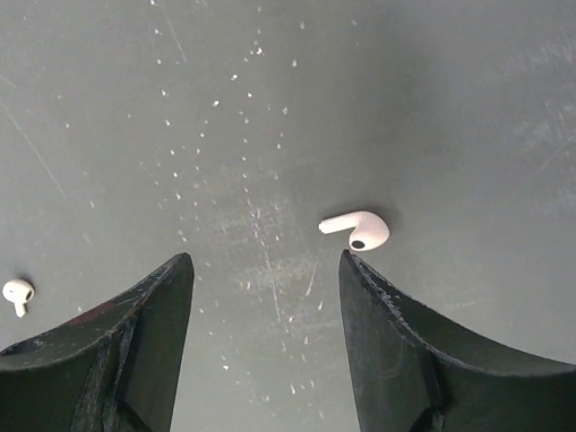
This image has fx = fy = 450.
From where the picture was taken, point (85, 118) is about 24.7 centimetres away.
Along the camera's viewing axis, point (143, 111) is 23.1 centimetres out.
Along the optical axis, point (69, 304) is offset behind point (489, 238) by 11.1 centimetres.
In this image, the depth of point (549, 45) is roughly 15.8 centimetres.
